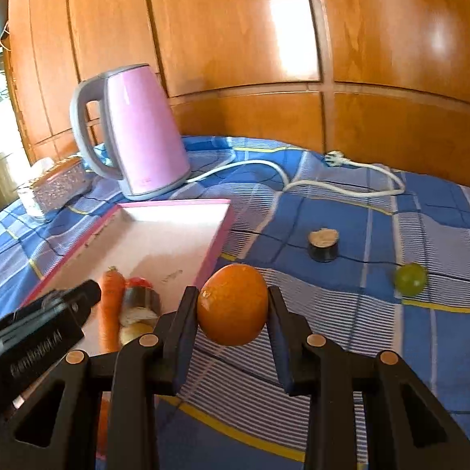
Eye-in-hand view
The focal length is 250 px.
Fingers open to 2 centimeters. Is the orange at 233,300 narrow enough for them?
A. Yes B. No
B.
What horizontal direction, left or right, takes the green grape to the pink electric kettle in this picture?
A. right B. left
B.
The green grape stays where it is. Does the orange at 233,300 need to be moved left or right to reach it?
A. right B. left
A.
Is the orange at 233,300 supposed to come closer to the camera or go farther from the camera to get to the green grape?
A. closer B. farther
B.
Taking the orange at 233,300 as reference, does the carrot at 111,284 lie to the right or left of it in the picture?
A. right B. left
B.
